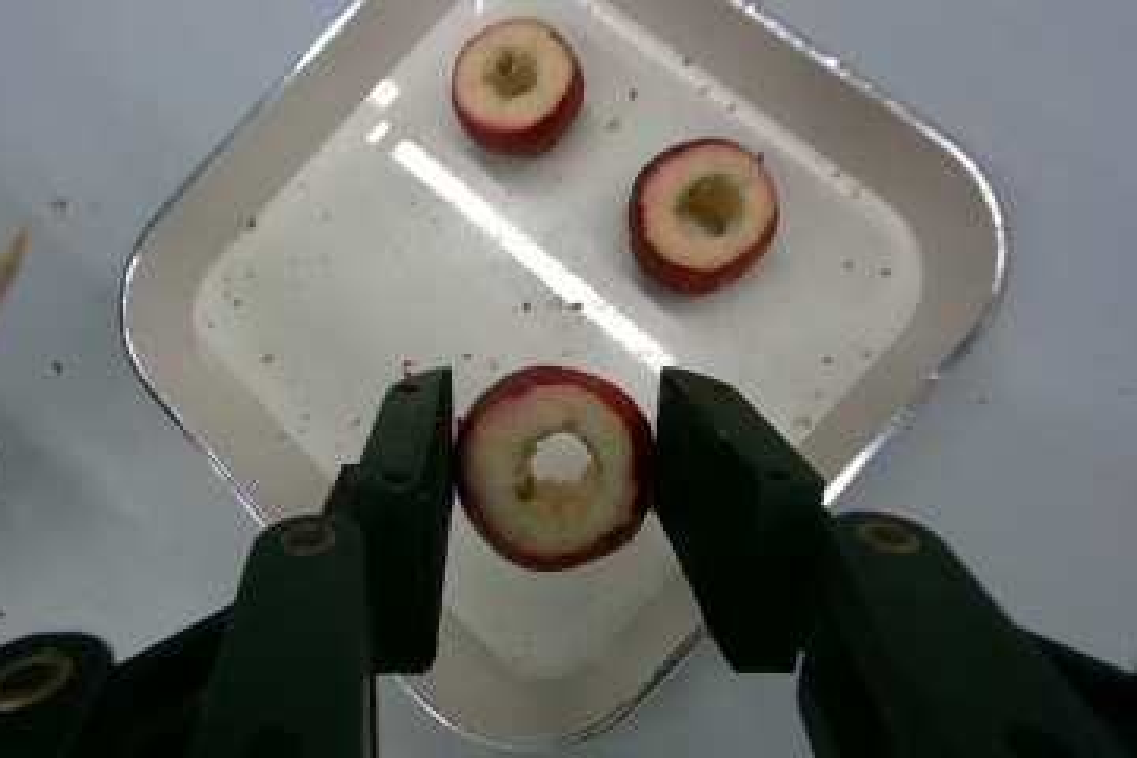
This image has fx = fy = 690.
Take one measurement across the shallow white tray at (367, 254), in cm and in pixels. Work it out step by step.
Real size: about 18.6 cm
Opposite edges: (128, 270), (1002, 231)
Size in the image = sqrt((1002 - 128)^2 + (270 - 231)^2) = 875 px
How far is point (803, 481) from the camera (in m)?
0.066
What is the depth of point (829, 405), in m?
0.143
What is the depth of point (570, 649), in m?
0.145
